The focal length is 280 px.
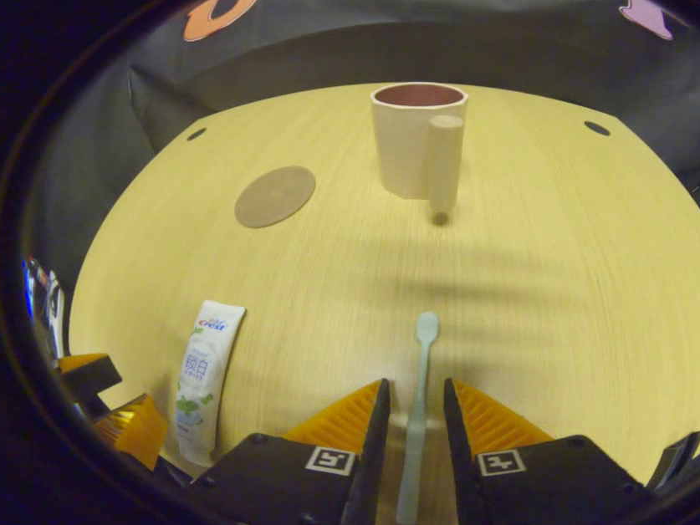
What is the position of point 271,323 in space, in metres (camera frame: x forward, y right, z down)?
(0.184, -0.059, 0.049)

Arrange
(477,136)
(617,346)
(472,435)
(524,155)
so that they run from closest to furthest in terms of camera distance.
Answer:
(472,435) → (617,346) → (524,155) → (477,136)

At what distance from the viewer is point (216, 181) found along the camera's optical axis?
0.310m

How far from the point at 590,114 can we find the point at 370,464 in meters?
0.643

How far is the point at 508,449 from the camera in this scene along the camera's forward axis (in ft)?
0.197

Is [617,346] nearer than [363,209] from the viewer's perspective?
Yes

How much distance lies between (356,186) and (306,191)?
50 mm

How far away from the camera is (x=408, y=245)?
0.195 meters

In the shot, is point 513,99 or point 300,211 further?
point 513,99

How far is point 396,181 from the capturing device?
0.212 meters

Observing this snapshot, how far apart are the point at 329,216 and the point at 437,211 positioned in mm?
92

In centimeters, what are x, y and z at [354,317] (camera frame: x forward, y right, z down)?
(17.3, 0.2, 4.0)

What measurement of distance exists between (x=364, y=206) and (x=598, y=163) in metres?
0.306

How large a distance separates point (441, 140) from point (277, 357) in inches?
7.30

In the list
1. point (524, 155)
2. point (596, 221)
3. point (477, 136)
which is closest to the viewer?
point (596, 221)

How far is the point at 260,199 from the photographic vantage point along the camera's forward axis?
26.2 cm

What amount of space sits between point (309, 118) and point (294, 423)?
1.398 feet

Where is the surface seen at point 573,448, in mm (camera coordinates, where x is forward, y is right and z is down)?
(42, 64, 70)

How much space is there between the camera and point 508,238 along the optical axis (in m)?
0.179

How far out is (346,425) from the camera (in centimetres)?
9.5

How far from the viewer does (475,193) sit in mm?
211

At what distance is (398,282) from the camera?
0.589 feet

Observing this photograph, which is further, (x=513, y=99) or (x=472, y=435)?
(x=513, y=99)
